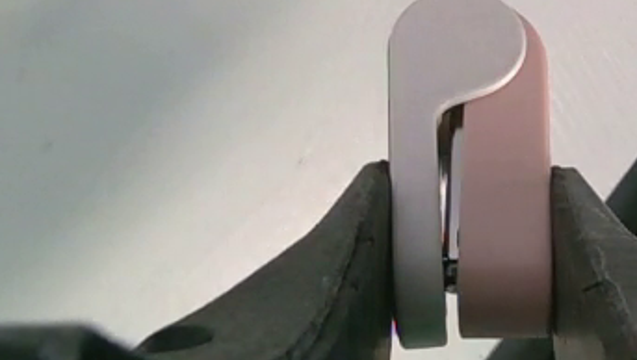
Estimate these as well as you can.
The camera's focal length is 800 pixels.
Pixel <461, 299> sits 5 in from the camera.
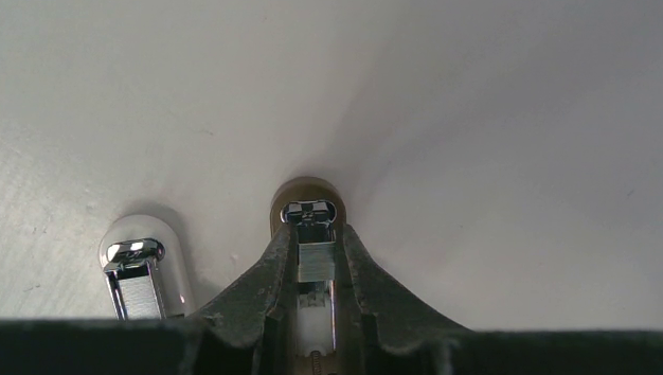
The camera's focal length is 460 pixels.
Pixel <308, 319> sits 6 in from the camera.
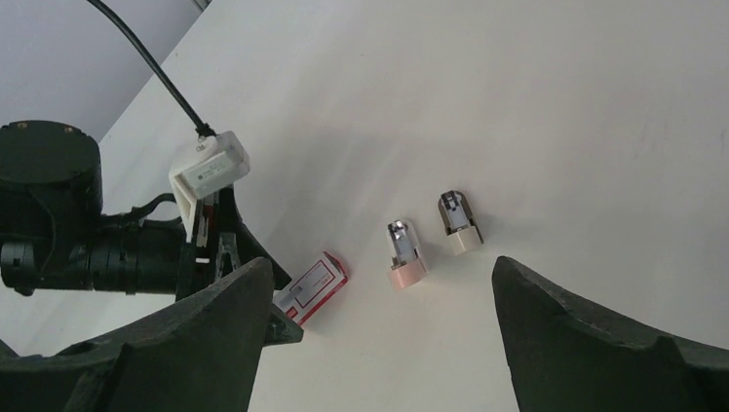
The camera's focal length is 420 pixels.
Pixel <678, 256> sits 12 in from the camera.
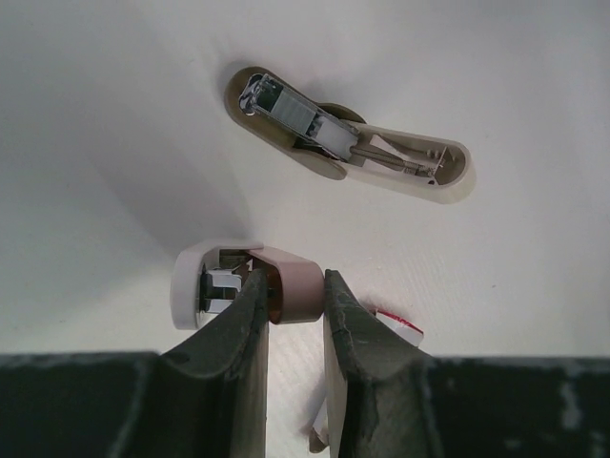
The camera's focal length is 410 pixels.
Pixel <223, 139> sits 7 in from the camera.
